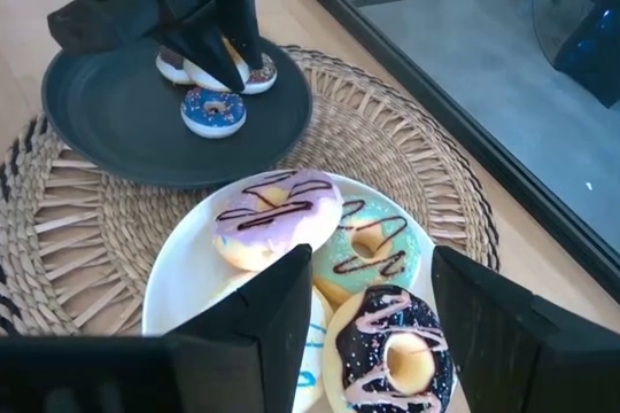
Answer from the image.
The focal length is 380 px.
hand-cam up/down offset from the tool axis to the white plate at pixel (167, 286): 6.1 cm down.
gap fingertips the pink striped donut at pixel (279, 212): 11.2 cm.
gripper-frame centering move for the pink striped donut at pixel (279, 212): 4.5 cm left and 2.2 cm down.
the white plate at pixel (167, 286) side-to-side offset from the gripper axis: 11.0 cm left.
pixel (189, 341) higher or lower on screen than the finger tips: Lower.
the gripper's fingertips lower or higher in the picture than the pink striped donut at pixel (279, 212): Lower.
